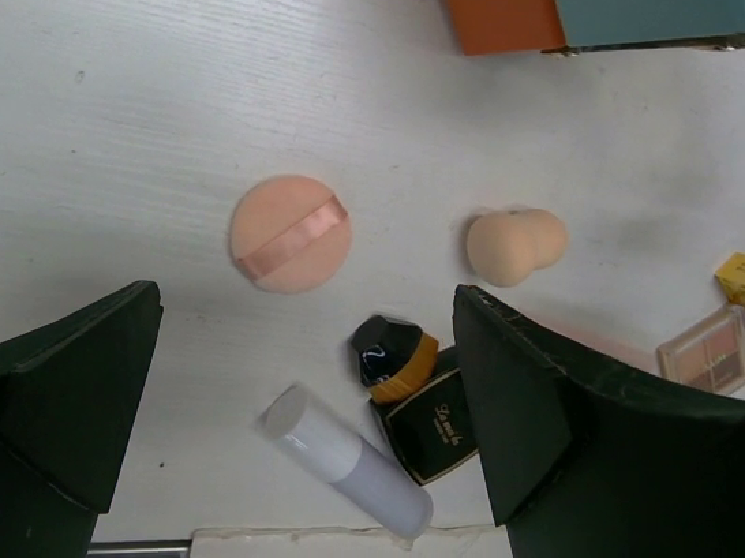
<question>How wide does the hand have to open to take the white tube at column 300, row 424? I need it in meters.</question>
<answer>0.030</answer>
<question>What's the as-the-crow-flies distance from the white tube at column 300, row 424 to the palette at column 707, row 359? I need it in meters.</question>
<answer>0.304</answer>
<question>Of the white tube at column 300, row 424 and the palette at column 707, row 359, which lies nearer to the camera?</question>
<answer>white tube</answer>
